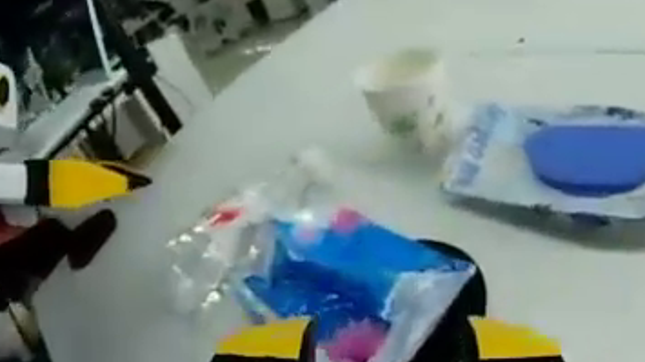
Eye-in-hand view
<question>With image rows numbered from the top starting at zero, is the row number of the cup at column 404, row 86 smaller than that of the black disc at column 436, row 359?</question>
<answer>yes</answer>
<question>If this photo were printed as a transparency, would the black disc at column 436, row 359 appear on the right or left when viewed face-up?</question>
<answer>right</answer>
<question>Would the black disc at column 436, row 359 be in the half of this photo touching the neighbouring image if the neighbour went on the left?</question>
<answer>no</answer>
